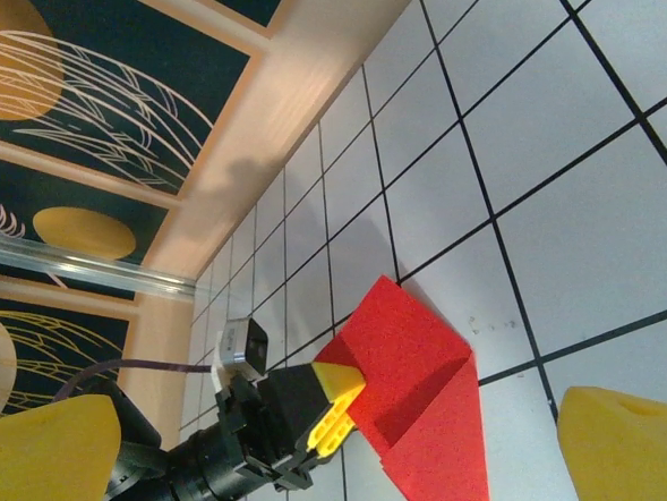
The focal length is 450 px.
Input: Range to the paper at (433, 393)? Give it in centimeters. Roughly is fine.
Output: approximately 30 centimeters
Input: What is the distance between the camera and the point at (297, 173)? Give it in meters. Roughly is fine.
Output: approximately 0.62 meters
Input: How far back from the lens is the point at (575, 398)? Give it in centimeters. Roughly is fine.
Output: approximately 9 centimeters
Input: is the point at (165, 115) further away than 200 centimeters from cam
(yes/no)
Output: no
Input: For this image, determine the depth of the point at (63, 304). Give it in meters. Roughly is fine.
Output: approximately 0.86 meters
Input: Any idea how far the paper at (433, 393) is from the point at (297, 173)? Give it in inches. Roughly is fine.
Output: approximately 16 inches
